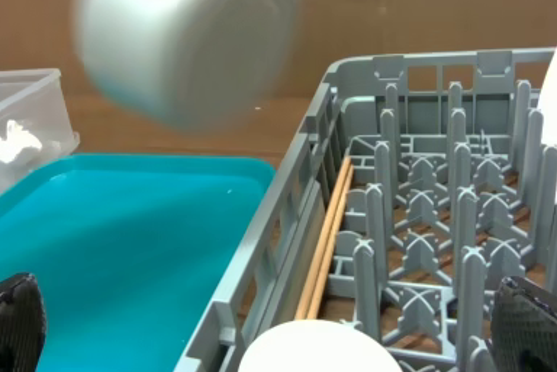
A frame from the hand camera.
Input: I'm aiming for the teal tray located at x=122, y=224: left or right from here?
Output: left
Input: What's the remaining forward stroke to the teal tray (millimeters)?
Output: roughly 299 mm
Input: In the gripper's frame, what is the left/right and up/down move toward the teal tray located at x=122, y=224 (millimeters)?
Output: left by 139 mm, down by 200 mm
